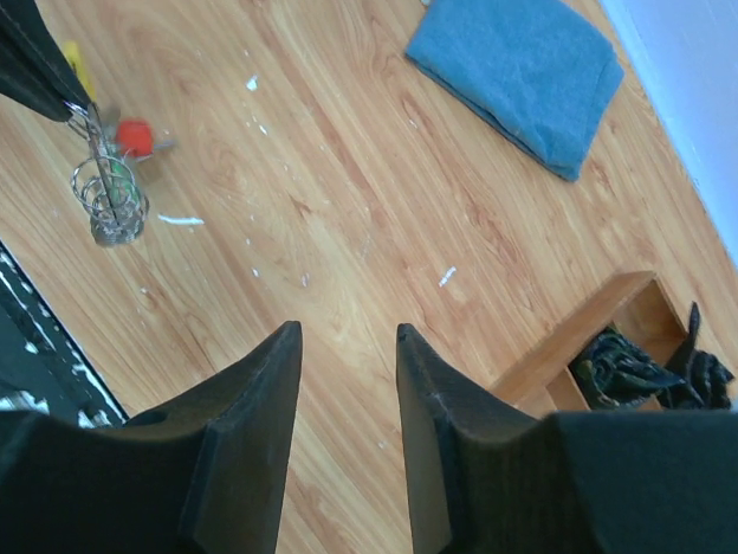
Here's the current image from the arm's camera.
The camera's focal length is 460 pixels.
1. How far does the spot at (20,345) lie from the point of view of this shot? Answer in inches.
12.5
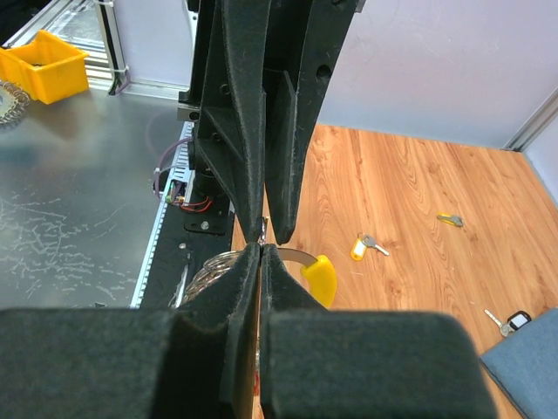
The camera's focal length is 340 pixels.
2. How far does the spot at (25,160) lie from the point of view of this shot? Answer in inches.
23.7
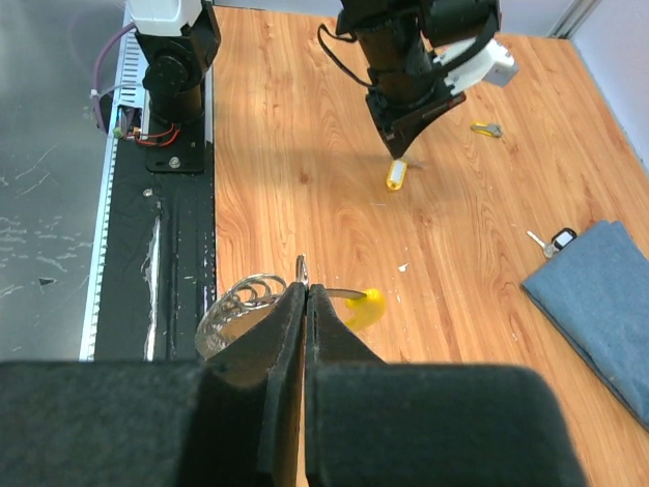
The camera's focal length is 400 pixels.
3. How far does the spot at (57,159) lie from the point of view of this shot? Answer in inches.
18.9
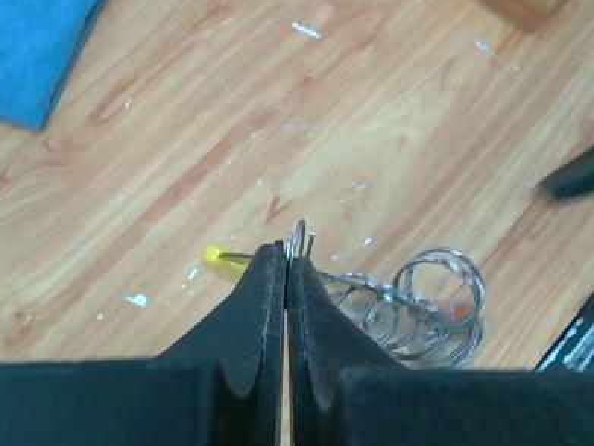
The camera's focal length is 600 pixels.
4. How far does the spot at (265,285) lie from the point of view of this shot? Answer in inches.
4.6
